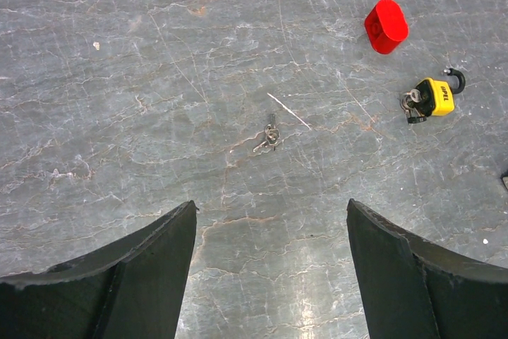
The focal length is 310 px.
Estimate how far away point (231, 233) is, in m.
0.332
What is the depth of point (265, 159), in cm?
35.7
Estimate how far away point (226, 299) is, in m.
0.317
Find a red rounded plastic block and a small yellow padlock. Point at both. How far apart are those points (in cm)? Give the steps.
Red rounded plastic block: pixel (386, 27), depth: about 39.5 cm
Small yellow padlock: pixel (428, 100), depth: about 39.7 cm
Difference across the image: about 10.9 cm
Depth difference = 39.7 - 39.5 = 0.2 cm
Distance = sqrt(difference across the image^2 + depth difference^2) = sqrt(10.9^2 + 0.2^2) = 10.9 cm
